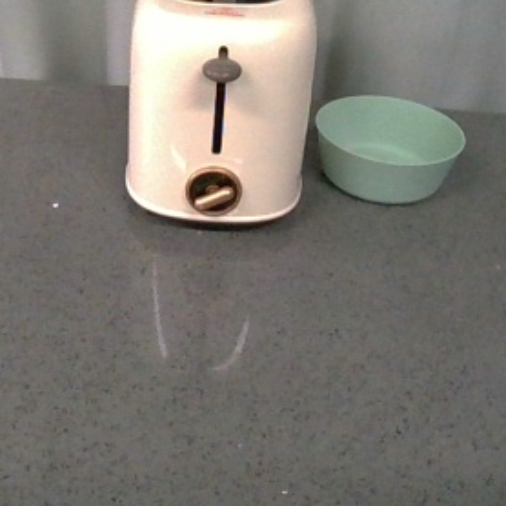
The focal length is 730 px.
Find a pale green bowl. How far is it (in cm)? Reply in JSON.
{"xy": [379, 170], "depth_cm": 55.7}
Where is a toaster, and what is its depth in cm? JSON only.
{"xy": [221, 66], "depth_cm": 45.5}
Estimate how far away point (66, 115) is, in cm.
71.7
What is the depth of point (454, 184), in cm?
61.5
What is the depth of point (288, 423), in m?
0.396
